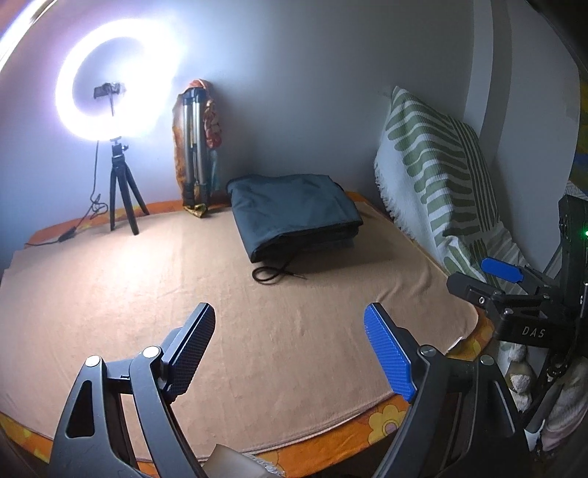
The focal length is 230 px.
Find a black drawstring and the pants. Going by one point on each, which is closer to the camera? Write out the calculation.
Black drawstring: pixel (274, 274), depth: about 36.4 cm
Pants: pixel (294, 216), depth: about 40.7 cm
Comparison: 36.4 < 40.7
Closer: black drawstring
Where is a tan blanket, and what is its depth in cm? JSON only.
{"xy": [146, 294], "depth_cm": 28.7}
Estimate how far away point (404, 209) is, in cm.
55.0
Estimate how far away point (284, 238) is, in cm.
37.9
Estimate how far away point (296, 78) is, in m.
0.454
